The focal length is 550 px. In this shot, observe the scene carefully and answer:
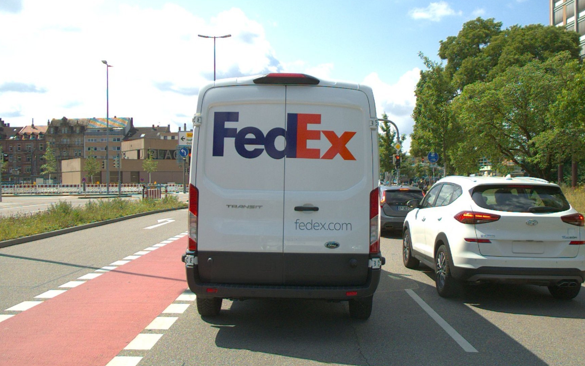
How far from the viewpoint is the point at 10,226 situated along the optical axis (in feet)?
44.9

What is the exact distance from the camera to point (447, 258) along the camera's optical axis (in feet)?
23.9

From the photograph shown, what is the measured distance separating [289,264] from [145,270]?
4.86 meters

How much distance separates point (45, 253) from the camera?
11.2 m

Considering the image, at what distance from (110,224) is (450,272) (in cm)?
1381

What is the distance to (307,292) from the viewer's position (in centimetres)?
514

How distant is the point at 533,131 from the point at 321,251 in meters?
32.2

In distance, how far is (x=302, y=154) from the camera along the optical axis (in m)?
5.30

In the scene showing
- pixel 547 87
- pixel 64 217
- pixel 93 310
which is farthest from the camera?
pixel 547 87

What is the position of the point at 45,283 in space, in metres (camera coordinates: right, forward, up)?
(-3.64, 8.12, -1.41)

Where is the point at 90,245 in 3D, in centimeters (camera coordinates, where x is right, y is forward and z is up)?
(-474, 1293, -139)

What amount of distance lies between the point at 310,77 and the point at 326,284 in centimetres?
194

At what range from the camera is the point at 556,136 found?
2811 centimetres

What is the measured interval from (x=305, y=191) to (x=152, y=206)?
2084 centimetres

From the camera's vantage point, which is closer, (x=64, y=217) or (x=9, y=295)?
(x=9, y=295)

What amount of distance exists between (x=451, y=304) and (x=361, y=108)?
305cm

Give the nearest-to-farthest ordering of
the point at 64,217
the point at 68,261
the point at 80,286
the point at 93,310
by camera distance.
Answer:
the point at 93,310, the point at 80,286, the point at 68,261, the point at 64,217

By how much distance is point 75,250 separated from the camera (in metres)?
11.8

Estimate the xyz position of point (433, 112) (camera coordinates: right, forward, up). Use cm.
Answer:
(541, 2089, 260)

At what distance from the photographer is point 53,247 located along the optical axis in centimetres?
1237

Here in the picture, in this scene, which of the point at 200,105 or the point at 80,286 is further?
the point at 80,286

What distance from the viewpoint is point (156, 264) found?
10.1 m

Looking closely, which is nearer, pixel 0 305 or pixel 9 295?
pixel 0 305
